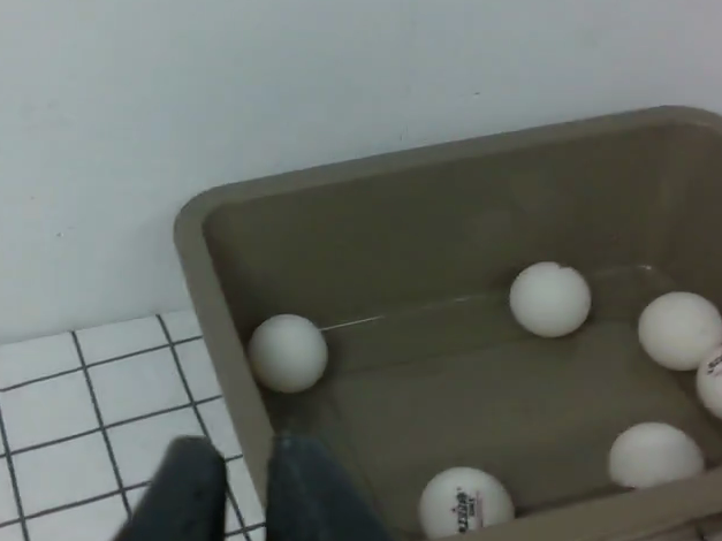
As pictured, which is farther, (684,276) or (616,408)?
(684,276)

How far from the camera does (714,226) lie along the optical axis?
0.583m

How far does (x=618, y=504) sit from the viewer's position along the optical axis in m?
0.401

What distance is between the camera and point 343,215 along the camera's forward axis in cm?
53.3

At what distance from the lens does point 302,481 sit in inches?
4.03

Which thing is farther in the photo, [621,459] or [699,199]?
[699,199]

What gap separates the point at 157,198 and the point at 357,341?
13.5 centimetres

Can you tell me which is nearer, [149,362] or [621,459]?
[621,459]

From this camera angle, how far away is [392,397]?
541mm

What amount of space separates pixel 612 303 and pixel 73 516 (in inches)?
12.44

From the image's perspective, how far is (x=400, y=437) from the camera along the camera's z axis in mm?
524

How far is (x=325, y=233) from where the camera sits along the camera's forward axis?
1.758 feet

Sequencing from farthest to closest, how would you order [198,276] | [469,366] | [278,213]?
[469,366]
[278,213]
[198,276]

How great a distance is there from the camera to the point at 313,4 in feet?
1.561

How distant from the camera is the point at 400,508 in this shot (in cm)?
49.5

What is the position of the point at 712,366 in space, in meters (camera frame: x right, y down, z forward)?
(0.170, 0.047, 0.537)

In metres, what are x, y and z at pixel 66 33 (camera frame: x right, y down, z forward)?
(-0.128, -0.104, 0.441)

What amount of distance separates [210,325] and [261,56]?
0.430 feet

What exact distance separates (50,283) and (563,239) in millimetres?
283

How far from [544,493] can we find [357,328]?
13.2cm

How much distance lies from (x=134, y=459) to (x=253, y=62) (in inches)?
7.90

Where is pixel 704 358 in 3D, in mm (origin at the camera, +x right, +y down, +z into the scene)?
(168, 43, 543)

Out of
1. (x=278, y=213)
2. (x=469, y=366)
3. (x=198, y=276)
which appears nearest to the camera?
(x=198, y=276)
